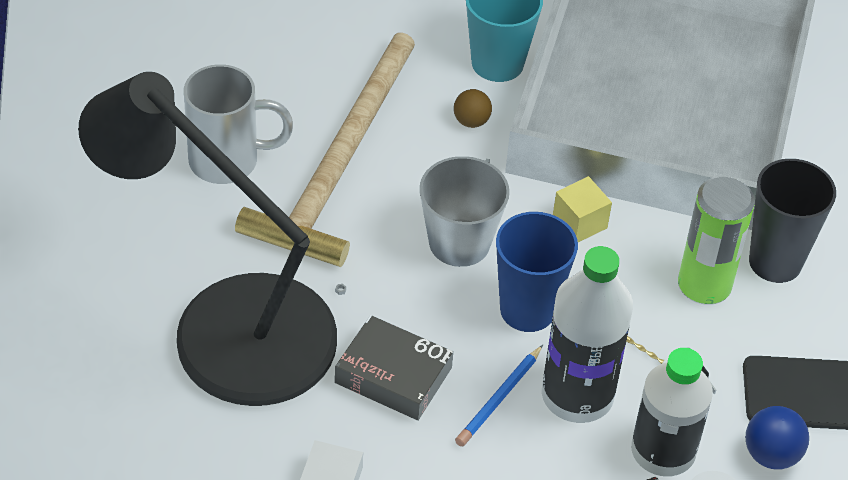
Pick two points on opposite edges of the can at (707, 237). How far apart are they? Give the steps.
Physical span ≈ 5.2 cm
Opposite edges: (688, 233), (742, 247)
Span in pixels = √((742 - 688)² + (247 - 233)²) = 56 px
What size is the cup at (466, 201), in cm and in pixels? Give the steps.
Physical span ≈ 10.4 cm
Opposite edges: (458, 156), (477, 262)
Span in pixels = √((477 - 458)² + (262 - 156)²) = 108 px
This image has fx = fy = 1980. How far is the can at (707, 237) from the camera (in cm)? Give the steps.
Distance = focal length × physical span / span in pixels = 1980 × 5.2 / 56 = 183.9 cm
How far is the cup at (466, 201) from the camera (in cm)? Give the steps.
Distance = focal length × physical span / span in pixels = 1980 × 10.4 / 108 = 190.7 cm
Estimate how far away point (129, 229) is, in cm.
193.7
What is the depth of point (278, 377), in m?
1.810
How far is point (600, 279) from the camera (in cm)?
168.3
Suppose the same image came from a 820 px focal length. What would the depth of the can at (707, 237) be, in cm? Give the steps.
Distance = focal length × physical span / span in pixels = 820 × 5.2 / 56 = 76.1 cm
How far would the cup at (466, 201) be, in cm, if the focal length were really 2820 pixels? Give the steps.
Distance = focal length × physical span / span in pixels = 2820 × 10.4 / 108 = 271.6 cm
